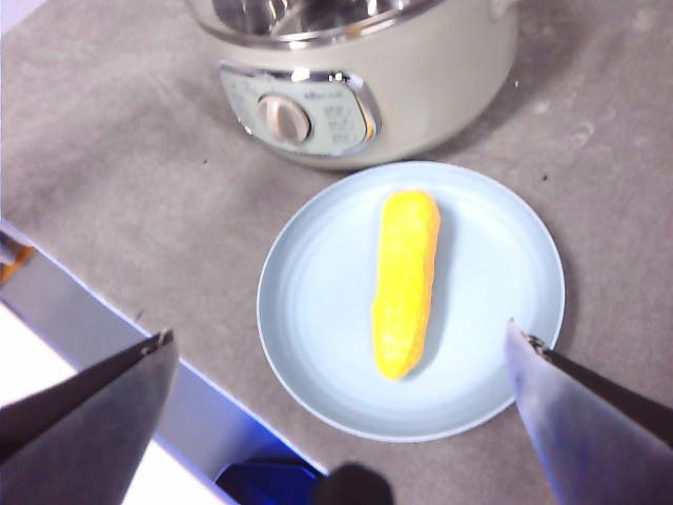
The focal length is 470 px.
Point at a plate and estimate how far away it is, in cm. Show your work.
Position in the image: (494, 274)
Edge pixels: (319, 418), (498, 183)
Size in the image = √((498 − 319)² + (418 − 183)²) = 295 px
Actual size ≈ 19.8 cm
Distance = focal length × actual size / size in the image = 470 × 19.8 / 295 = 31.5 cm
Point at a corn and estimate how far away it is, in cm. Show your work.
Position in the image: (409, 278)
Edge pixels: (393, 380), (414, 190)
Size in the image = √((414 − 393)² + (380 − 190)²) = 191 px
Actual size ≈ 13.0 cm
Distance = focal length × actual size / size in the image = 470 × 13.0 / 191 = 32.0 cm
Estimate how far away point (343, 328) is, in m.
0.33
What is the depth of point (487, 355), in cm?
29.5
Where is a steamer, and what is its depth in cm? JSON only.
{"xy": [442, 74], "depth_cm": 31.4}
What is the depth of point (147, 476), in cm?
32.1
